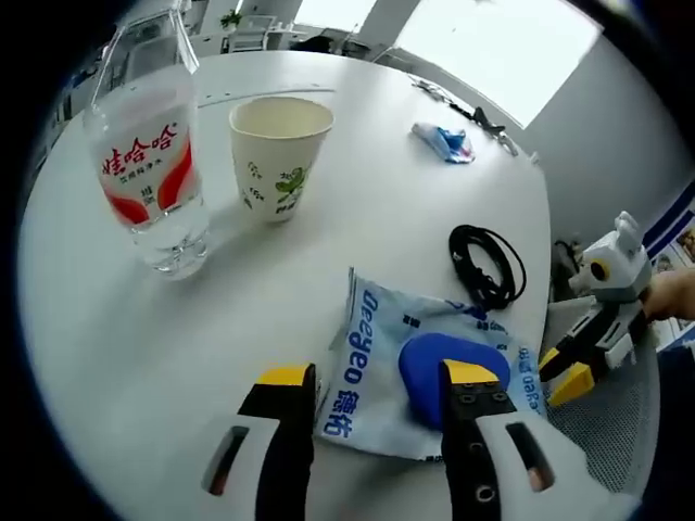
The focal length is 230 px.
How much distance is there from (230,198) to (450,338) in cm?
20.9

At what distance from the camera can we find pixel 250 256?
0.474 ft

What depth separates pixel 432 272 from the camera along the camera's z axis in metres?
0.203

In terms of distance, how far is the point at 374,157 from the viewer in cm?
27.0

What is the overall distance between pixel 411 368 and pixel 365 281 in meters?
0.064

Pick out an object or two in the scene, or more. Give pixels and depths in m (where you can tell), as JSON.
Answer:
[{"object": "coiled black cable", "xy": [484, 267]}, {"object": "white table", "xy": [130, 347]}, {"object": "paper cup", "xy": [278, 152], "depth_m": 0.106}, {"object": "water bottle", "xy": [152, 163]}, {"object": "small blue packet", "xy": [443, 141], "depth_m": 0.344}, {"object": "blue-and-white plastic packet", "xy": [375, 380], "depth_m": 0.124}]

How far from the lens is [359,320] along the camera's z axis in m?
0.126

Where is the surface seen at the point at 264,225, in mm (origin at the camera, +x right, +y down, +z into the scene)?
(-81, -33, 161)

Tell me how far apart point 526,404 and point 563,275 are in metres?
1.996

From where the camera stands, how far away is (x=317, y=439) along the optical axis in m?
0.103

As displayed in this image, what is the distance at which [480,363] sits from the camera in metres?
0.159

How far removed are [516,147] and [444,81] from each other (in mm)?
1200

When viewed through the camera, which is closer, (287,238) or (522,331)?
(287,238)

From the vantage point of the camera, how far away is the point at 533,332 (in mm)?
224

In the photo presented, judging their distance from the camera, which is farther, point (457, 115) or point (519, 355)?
point (457, 115)

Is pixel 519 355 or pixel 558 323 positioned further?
pixel 558 323

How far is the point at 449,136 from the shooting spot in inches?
14.72

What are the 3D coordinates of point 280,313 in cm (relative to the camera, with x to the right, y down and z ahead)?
(-5.6, 2.8, 13.5)
